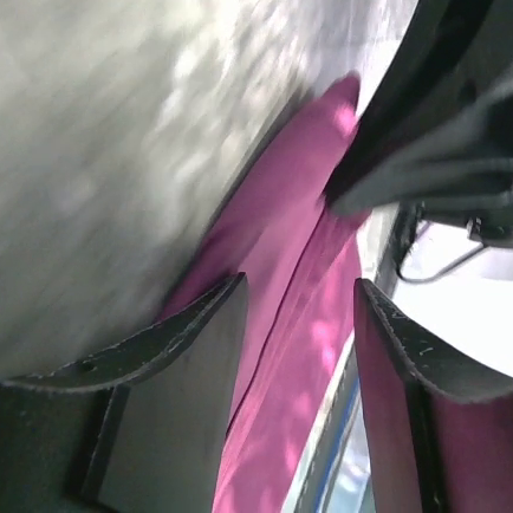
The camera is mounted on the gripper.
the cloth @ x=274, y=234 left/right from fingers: left 0.3in
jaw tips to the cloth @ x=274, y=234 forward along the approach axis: 0.7in
